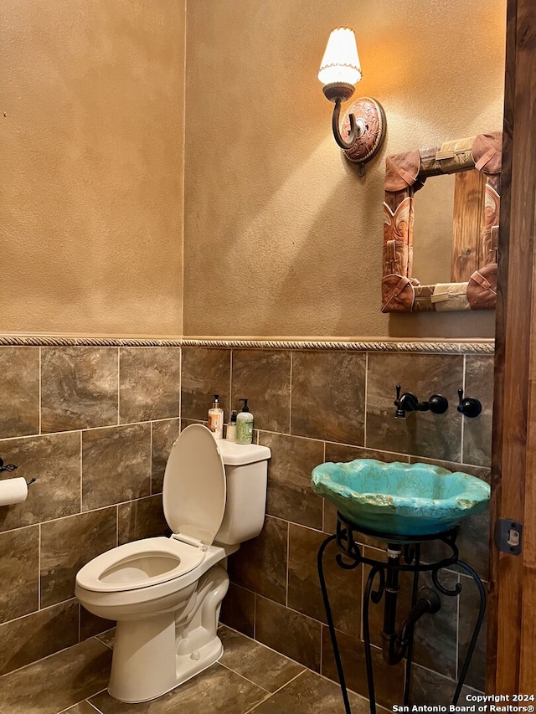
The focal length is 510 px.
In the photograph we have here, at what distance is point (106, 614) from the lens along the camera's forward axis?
1.71m

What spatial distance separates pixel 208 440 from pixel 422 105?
1441mm

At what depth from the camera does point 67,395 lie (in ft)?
6.88

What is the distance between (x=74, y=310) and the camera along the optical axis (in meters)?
2.15

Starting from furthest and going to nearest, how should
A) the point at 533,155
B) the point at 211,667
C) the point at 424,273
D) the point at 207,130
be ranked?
the point at 207,130 → the point at 211,667 → the point at 424,273 → the point at 533,155

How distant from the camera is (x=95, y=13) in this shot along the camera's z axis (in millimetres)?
2168

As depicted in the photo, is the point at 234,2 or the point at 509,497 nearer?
the point at 509,497

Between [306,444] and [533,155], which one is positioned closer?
[533,155]

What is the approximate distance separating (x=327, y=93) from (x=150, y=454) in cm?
167

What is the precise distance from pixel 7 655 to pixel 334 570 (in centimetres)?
128

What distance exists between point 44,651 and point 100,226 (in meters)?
1.75

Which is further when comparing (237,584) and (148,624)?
(237,584)

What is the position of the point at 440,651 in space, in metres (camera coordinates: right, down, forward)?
(0.56, 0.95, 1.66)

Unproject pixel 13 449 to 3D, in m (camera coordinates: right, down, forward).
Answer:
(-0.96, 0.35, 1.95)

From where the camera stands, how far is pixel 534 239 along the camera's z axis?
828 millimetres

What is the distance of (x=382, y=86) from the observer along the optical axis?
1.83m

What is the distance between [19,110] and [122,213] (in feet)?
1.77

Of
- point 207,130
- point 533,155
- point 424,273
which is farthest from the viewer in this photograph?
point 207,130

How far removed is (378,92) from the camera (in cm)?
184

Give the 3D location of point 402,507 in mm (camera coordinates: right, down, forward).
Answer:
(330, 370, 1263)

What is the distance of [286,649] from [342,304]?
1.42 m

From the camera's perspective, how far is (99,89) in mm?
2195

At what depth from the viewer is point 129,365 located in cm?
231
